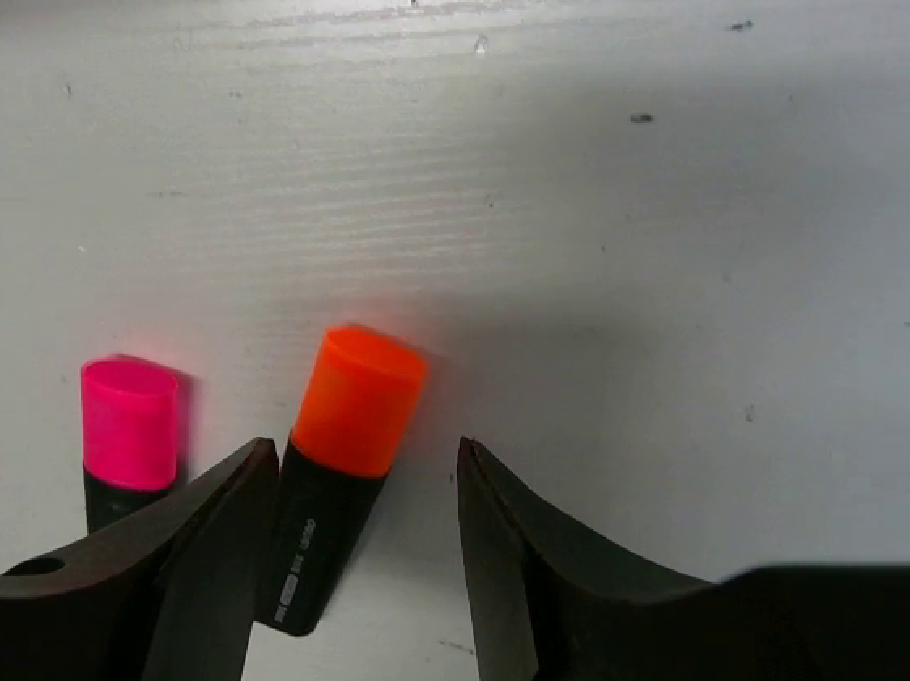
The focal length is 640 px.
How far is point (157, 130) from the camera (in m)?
0.14
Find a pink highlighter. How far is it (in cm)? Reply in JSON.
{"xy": [130, 397], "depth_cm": 16.3}
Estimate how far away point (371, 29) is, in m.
0.13
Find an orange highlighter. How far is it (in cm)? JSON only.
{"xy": [365, 389], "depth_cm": 14.8}
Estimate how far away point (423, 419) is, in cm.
16.8
